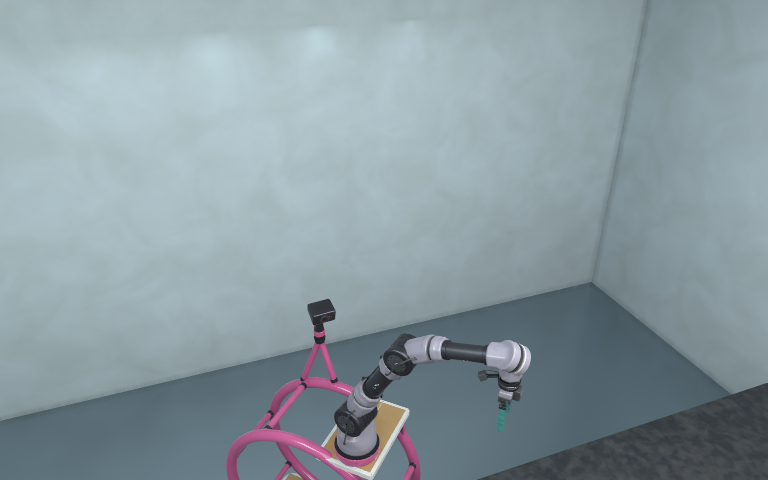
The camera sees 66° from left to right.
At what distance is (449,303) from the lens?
4703 millimetres

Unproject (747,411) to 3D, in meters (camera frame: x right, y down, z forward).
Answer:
(1.626, 0.767, 2.623)

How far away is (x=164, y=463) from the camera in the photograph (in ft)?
11.448

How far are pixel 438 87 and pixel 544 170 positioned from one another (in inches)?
45.53

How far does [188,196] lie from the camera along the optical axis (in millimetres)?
3548

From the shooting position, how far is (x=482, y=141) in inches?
161.73

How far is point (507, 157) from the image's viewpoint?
167.18 inches

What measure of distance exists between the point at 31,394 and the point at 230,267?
1.504 m

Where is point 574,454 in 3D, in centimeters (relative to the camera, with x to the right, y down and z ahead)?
(78.6, 88.5, 241.9)

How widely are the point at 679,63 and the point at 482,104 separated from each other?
4.341ft

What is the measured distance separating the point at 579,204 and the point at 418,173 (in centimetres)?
149.7

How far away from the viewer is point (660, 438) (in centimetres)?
249.1

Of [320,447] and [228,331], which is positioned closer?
[320,447]

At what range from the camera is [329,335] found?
4422mm

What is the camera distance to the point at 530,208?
4545mm

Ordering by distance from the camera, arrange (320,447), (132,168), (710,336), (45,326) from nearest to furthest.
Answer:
1. (320,447)
2. (132,168)
3. (45,326)
4. (710,336)

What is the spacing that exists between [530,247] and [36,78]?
3.543 m

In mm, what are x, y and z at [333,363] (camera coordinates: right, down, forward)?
(-367, 897, 4258)

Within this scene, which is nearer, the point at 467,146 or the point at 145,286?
the point at 145,286

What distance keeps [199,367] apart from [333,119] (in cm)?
198.7

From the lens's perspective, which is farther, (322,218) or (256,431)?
(322,218)

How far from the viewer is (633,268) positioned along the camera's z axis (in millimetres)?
4650

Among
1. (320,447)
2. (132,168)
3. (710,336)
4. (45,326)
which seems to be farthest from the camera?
(710,336)
